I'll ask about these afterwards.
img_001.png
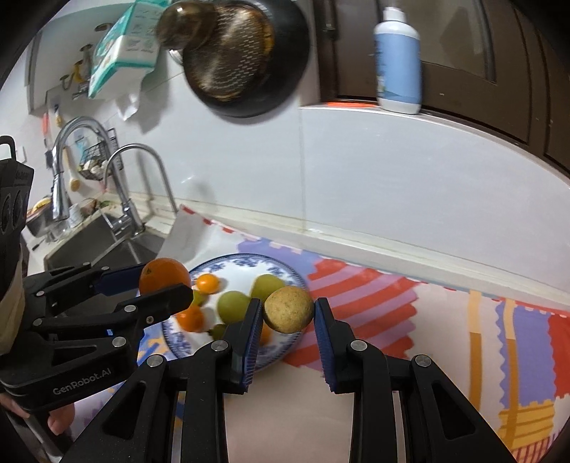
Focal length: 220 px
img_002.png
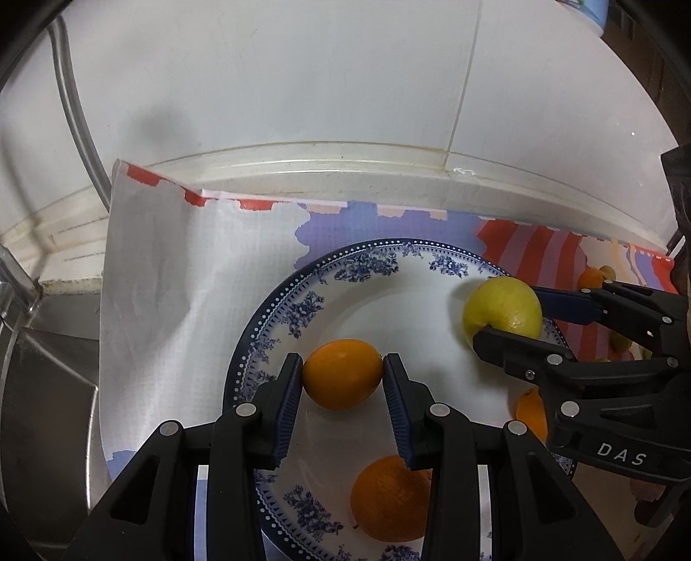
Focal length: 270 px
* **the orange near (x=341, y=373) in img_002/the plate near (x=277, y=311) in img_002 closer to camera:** The orange
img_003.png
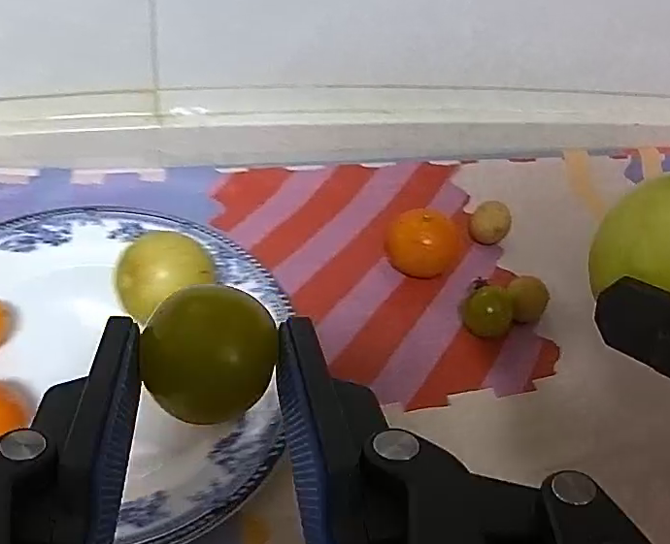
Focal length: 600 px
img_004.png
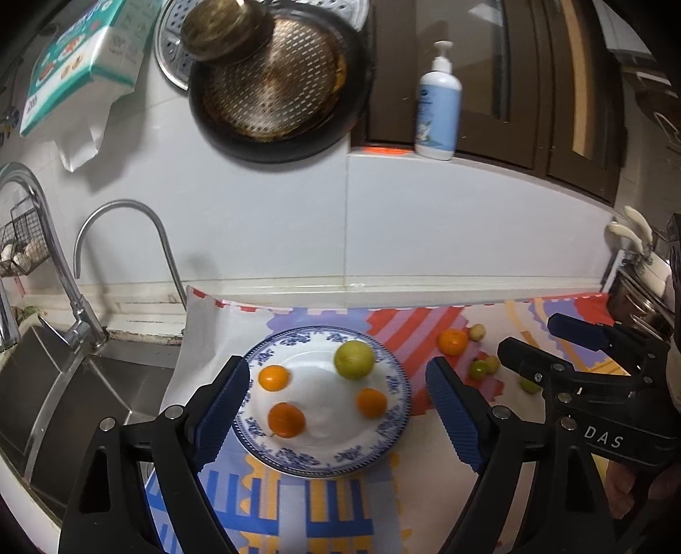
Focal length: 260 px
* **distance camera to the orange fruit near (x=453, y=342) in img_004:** 33.8 cm
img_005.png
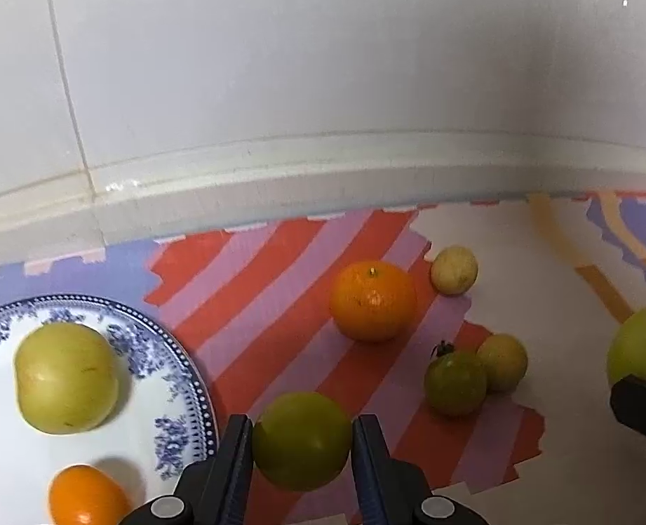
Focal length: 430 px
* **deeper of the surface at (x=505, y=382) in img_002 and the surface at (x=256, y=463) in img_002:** The surface at (x=505, y=382) in img_002
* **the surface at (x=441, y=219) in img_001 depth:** 25.7 cm
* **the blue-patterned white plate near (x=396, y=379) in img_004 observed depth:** 30.8 cm
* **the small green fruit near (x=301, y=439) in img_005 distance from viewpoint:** 10.4 cm
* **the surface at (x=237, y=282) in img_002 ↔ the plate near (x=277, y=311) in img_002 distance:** 4.7 cm
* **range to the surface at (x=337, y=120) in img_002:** 16.5 cm
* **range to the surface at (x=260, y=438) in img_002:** 6.8 cm
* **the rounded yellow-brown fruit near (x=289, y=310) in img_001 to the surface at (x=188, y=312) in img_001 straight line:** 21.0 cm
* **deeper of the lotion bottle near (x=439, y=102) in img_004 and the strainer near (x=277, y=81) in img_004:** The lotion bottle
